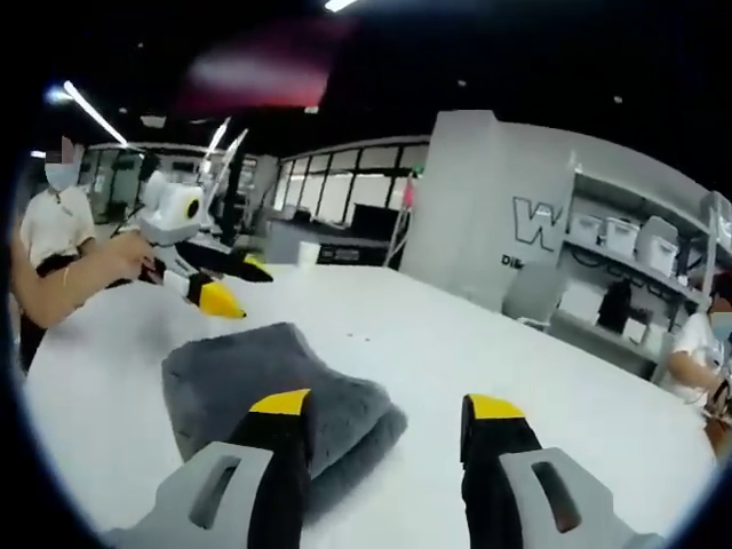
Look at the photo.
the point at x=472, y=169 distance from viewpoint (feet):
8.5
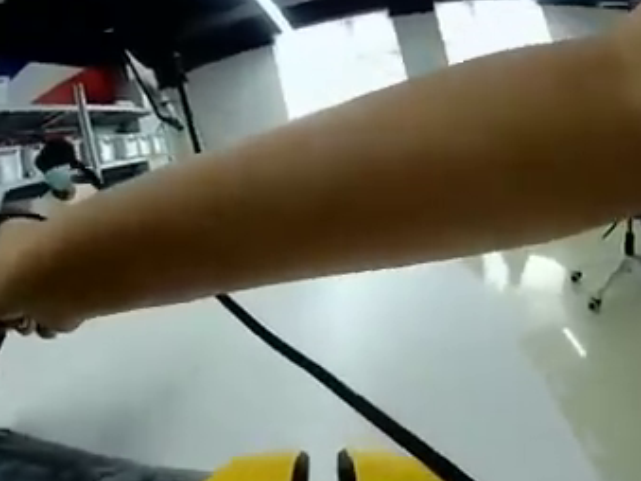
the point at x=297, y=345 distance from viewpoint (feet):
0.8
